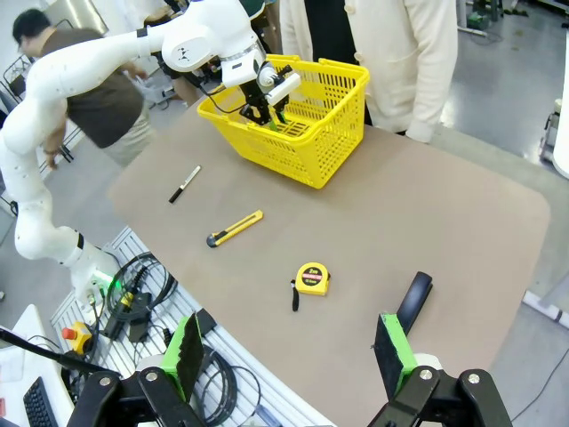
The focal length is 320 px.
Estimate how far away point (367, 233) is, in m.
0.623
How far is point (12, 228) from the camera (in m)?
3.089
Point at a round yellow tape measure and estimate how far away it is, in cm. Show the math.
Location: (313, 276)
Endpoints: (293, 291), (327, 272)
Size in the image = sqrt((327 - 293)^2 + (291 - 272)^2) = 39 px
Physical size: about 7.4 cm
Distance = focal length * physical size / size in the image = 320 * 7.4 / 39 = 60.7 cm
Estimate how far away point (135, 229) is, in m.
0.853
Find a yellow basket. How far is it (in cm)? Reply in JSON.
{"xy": [323, 131], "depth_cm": 58.4}
